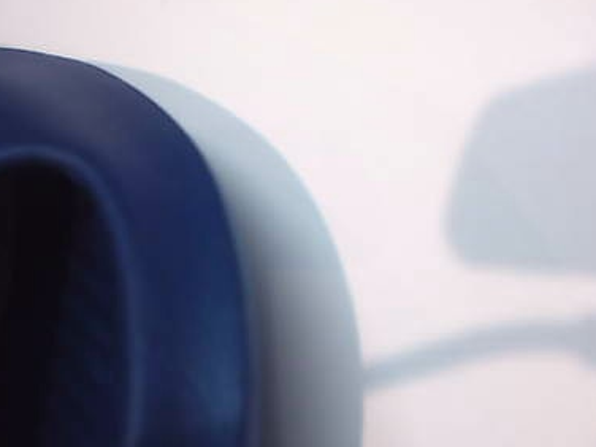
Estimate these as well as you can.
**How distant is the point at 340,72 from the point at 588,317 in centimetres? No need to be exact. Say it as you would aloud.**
five centimetres

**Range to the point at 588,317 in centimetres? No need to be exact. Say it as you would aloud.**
nine centimetres

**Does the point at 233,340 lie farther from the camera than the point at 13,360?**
no

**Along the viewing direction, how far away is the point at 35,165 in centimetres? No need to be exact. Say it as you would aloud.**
eleven centimetres

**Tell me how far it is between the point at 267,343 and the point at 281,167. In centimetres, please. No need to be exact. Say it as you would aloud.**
three centimetres

